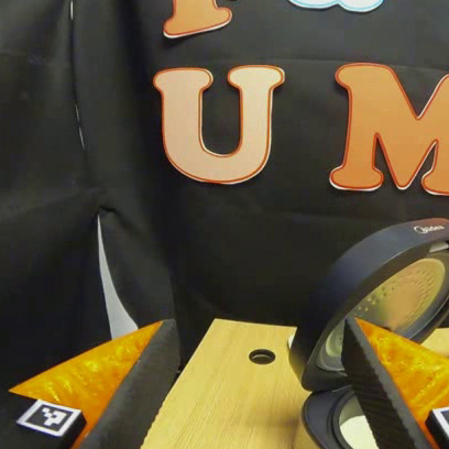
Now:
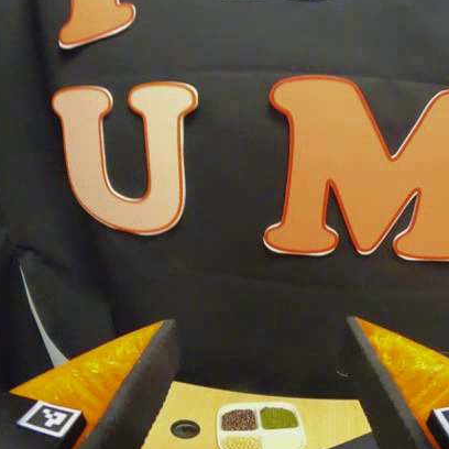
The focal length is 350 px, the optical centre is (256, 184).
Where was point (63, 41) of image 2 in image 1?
[167, 32]
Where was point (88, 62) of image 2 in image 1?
[187, 49]
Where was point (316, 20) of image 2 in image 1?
[363, 26]
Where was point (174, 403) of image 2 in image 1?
[247, 333]
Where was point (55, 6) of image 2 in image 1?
[153, 3]
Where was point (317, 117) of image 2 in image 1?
[367, 90]
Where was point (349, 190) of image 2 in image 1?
[390, 141]
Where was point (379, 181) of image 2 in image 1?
[409, 134]
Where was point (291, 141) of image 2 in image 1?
[350, 106]
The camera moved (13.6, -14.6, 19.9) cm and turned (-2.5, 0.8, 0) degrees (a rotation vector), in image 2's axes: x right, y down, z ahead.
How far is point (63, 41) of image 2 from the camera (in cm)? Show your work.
In image 1: (167, 32)
Lens distortion: too large to triangulate
Depth ≈ 55.8 cm
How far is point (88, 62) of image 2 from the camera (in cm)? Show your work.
In image 1: (187, 49)
Lens distortion: too large to triangulate
Depth ≈ 56.0 cm
